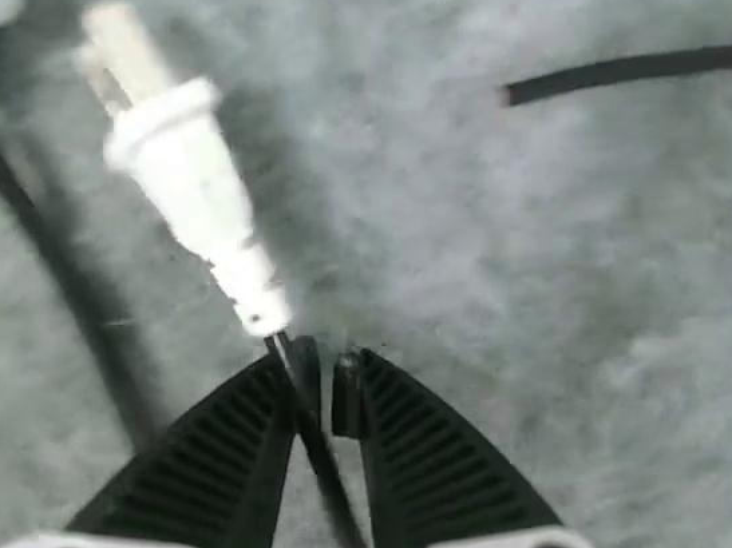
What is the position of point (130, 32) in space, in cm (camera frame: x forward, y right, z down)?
(9.0, -3.5, -3.6)

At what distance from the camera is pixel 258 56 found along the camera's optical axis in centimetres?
10.1

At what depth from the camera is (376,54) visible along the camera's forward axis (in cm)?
10.1

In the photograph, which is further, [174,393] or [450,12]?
[174,393]

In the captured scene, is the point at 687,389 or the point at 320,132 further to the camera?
the point at 687,389

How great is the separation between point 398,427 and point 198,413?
33 millimetres

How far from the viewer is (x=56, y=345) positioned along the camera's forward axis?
12.1 centimetres

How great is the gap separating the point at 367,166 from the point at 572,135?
38mm

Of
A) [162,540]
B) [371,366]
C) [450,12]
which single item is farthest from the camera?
[371,366]

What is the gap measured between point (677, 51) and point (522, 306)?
0.055 m

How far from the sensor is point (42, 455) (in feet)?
0.429

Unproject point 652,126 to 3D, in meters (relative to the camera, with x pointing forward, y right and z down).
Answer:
(0.110, 0.053, -0.027)

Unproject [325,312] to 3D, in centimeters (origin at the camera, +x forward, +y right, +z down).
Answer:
(12.3, -0.8, 0.8)

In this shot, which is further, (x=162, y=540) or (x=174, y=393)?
(x=174, y=393)

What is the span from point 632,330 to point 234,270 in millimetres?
86

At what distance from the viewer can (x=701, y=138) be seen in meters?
0.112

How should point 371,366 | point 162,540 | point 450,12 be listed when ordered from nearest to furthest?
point 162,540 → point 450,12 → point 371,366

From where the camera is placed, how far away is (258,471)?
0.094 metres

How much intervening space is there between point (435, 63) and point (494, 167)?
0.022 metres

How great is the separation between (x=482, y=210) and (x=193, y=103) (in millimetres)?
56

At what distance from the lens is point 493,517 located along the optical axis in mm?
83

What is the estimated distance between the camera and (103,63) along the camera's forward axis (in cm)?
9.0

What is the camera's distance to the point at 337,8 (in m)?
0.098
